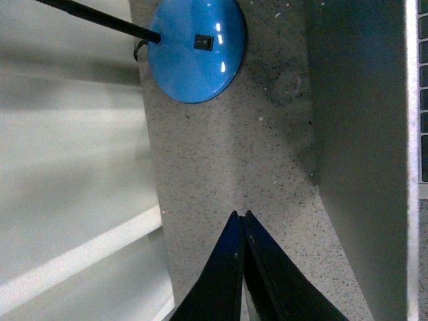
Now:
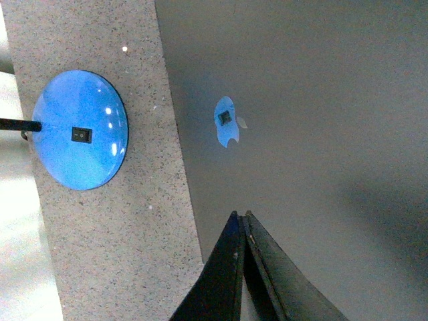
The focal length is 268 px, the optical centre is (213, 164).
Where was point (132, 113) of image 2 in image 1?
[250, 23]
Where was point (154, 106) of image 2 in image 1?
[277, 14]
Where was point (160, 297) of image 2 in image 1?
[261, 205]
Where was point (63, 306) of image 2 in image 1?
[162, 212]
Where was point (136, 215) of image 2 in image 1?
[245, 127]
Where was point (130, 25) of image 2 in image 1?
out of view
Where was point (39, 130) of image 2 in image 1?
[158, 41]
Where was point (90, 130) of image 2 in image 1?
[212, 38]
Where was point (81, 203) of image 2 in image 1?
[188, 117]
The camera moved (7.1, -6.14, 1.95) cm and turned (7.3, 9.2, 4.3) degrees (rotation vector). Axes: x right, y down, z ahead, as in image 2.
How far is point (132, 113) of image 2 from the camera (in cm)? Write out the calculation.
Match in image 1: (250, 23)
Lens distortion: small
With the camera's turn undone = (250, 23) rotated by (-7.3, -9.2, -4.3) degrees = (197, 64)
Disparity in x = 197 - 132 = 65 px
Pixels from centre = 197 - 213 = -16 px
Depth = (focal length · move right - pixels from centre · move ahead) / disparity = (268 · 7.1 - (-16) · 1.95) / 65 = (1902.8 - (-31.2)) / 65 = 1934 / 65 = 29.8 cm
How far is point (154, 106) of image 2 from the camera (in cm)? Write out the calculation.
Match in image 1: (277, 14)
Lens distortion: small
With the camera's turn undone = (277, 14) rotated by (-7.3, -9.2, -4.3) degrees = (221, 56)
Disparity in x = 221 - 154 = 67 px
Pixels from centre = 221 - 213 = 8 px
Depth = (focal length · move right - pixels from centre · move ahead) / disparity = (268 · 7.1 - 8 · 1.95) / 67 = (1902.8 - 15.6) / 67 = 1887.2 / 67 = 28.2 cm
